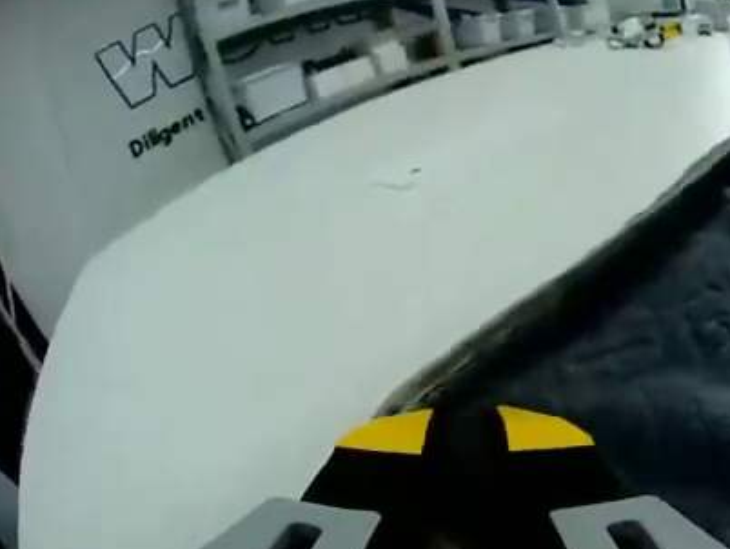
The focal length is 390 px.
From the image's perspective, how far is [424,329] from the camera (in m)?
0.18

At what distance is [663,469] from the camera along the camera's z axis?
0.09 metres

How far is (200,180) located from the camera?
228.2 cm

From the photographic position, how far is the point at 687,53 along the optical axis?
0.58m

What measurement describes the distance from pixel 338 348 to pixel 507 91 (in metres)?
0.58

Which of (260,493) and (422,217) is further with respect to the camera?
(422,217)

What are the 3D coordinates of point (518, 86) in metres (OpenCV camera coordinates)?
(0.266, -0.342, 0.597)

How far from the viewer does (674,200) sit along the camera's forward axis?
0.14 meters

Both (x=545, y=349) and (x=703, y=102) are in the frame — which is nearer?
(x=545, y=349)

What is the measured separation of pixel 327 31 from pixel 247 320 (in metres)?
2.74

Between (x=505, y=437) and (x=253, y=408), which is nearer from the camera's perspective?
(x=505, y=437)

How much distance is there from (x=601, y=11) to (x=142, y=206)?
5123mm

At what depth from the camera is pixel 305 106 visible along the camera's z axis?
80.83 inches

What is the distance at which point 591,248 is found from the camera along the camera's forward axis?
0.18m

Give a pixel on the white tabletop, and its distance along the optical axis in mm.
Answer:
(324, 279), 260 mm

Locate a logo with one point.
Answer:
(142, 69)

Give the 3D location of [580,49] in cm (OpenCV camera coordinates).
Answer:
(62.8, -69.2, 89.7)

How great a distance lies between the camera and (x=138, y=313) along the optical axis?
33.8 cm

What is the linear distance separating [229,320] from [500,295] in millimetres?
183
